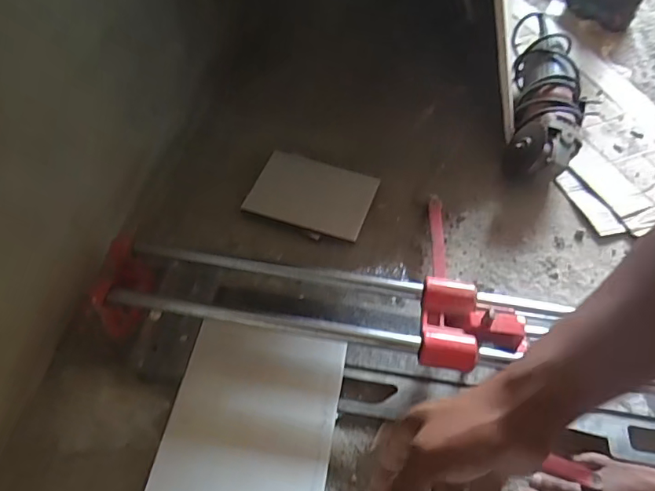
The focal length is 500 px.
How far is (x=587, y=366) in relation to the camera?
0.304 m

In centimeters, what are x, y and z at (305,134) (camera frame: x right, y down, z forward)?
(-3.3, -17.2, 78.1)

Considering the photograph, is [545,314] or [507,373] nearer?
[507,373]

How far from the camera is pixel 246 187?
64.1cm

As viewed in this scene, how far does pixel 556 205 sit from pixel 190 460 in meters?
0.527

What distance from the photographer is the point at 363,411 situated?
1.511 feet

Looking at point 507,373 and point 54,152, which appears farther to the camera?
point 54,152

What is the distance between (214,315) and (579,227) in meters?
0.463

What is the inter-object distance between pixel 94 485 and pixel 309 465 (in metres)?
0.180

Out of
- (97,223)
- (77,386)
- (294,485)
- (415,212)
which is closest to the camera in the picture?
(294,485)

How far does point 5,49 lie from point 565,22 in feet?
2.884

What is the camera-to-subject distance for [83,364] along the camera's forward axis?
1.537 ft

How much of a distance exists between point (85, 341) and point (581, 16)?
97.9 cm

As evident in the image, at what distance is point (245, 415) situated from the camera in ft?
1.438

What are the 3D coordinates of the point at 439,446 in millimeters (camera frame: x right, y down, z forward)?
(68, 122, 304)

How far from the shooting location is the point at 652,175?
0.691m

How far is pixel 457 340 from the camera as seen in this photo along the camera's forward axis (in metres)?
0.431

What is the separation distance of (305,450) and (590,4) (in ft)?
2.972

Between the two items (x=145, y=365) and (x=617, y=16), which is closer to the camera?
(x=145, y=365)

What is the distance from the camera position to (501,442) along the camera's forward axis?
0.978 ft

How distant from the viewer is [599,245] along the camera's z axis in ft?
2.031

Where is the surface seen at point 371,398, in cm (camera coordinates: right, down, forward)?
(4.1, 14.3, 47.0)

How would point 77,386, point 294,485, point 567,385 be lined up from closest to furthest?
1. point 567,385
2. point 294,485
3. point 77,386
